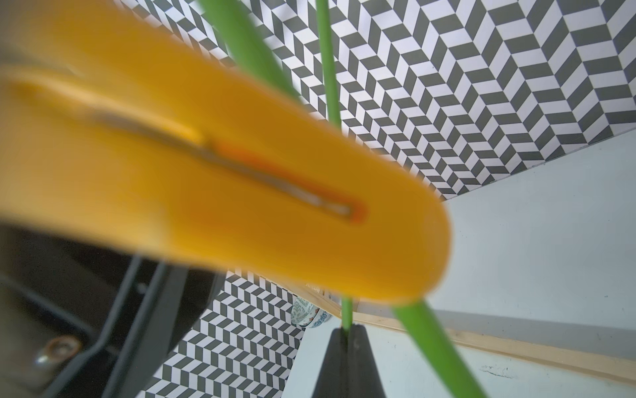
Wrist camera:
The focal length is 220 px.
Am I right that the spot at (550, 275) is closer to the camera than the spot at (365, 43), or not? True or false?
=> true
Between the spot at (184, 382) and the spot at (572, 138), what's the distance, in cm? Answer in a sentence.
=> The direct distance between the spot at (184, 382) and the spot at (572, 138) works out to 83.9 centimeters.
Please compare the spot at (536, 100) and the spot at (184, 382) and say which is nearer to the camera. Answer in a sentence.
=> In the comparison between the spot at (536, 100) and the spot at (184, 382), the closer to the camera is the spot at (536, 100).
